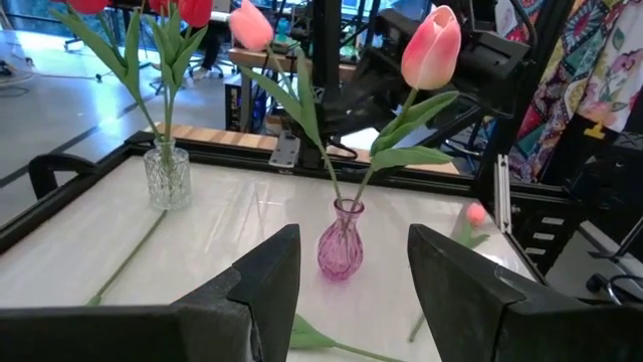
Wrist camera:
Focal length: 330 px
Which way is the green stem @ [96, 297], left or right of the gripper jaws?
That's left.

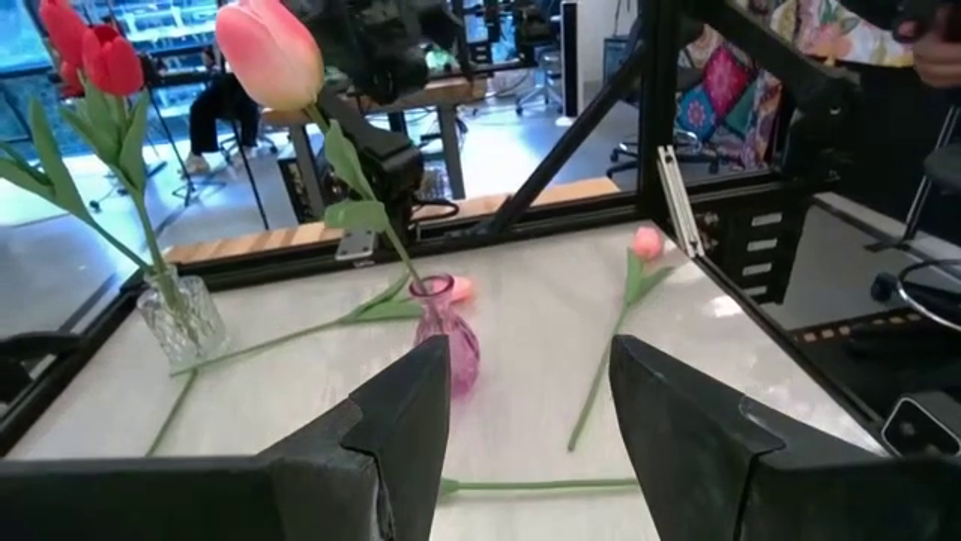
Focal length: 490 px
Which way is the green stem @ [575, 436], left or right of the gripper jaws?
That's right.

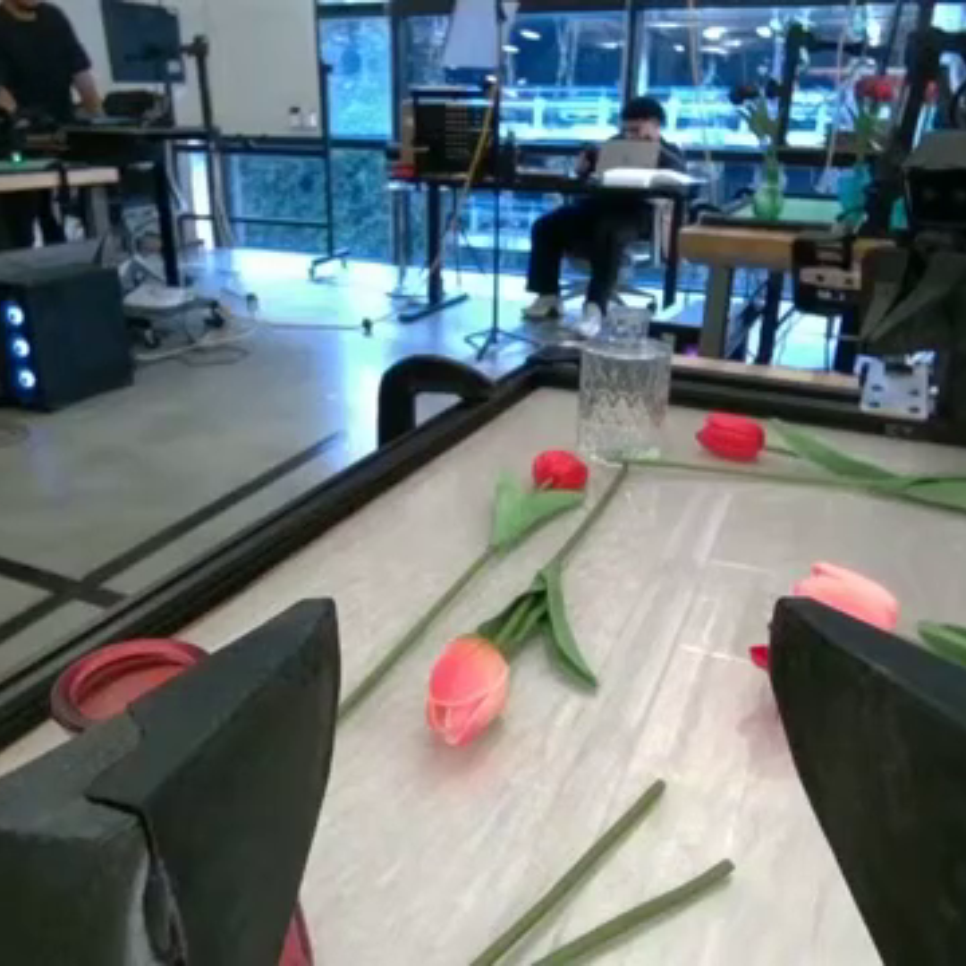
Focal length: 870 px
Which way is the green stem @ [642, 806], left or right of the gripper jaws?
That's right.

